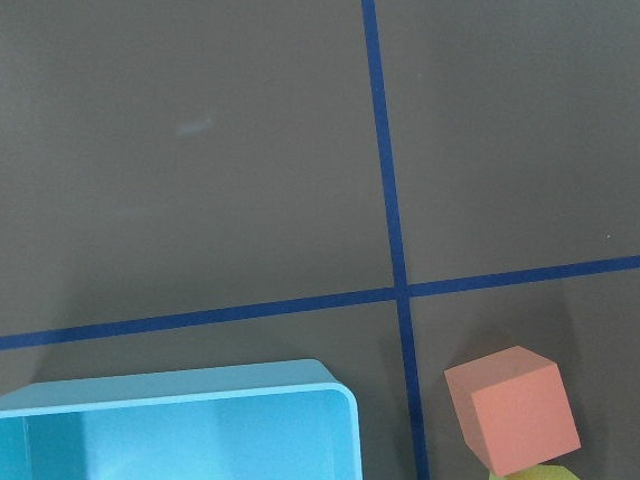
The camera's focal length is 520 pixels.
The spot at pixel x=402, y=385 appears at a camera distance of 0.41 metres.
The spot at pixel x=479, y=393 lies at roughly 0.35 metres from the camera.
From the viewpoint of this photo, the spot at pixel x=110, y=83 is 0.39 metres away.
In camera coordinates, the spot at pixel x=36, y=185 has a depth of 0.38 metres.
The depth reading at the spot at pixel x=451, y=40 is 0.41 metres.
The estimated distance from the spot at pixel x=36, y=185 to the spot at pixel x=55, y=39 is 0.11 metres.
